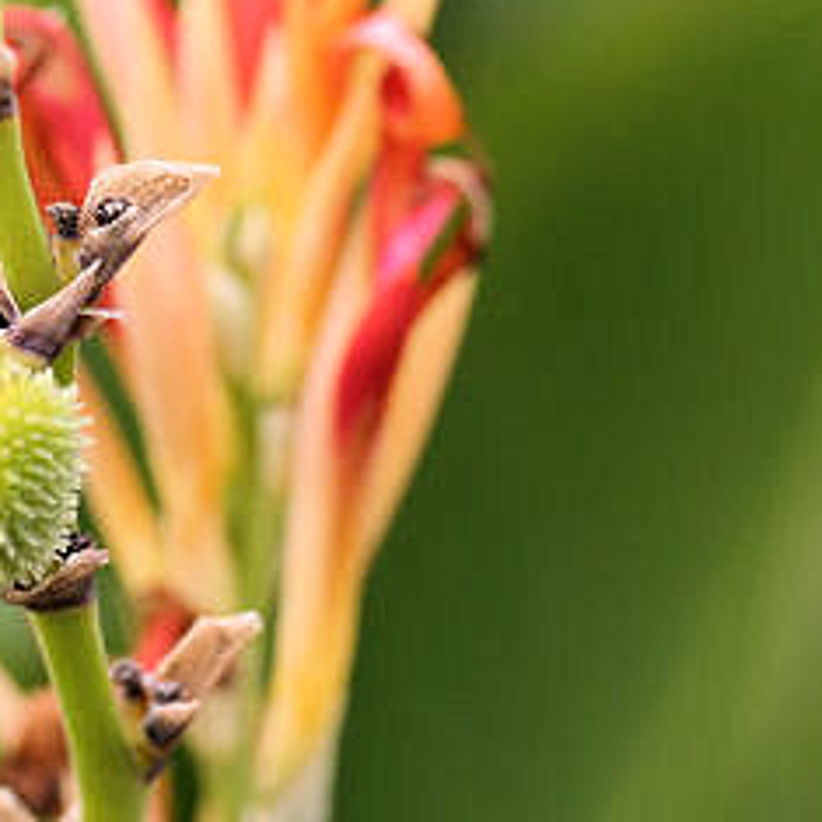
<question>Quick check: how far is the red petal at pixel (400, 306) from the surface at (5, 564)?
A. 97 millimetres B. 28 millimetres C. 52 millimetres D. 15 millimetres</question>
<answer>A. 97 millimetres</answer>
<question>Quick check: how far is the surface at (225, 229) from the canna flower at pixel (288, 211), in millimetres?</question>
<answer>7 millimetres.</answer>
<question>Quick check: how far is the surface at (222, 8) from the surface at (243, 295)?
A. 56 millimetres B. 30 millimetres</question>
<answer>B. 30 millimetres</answer>
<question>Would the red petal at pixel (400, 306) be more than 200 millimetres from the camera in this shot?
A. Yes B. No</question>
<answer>A. Yes</answer>
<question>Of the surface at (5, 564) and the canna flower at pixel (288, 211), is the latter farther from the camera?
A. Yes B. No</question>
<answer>A. Yes</answer>
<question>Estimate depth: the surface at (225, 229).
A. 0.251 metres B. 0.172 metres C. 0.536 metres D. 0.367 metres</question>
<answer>D. 0.367 metres</answer>
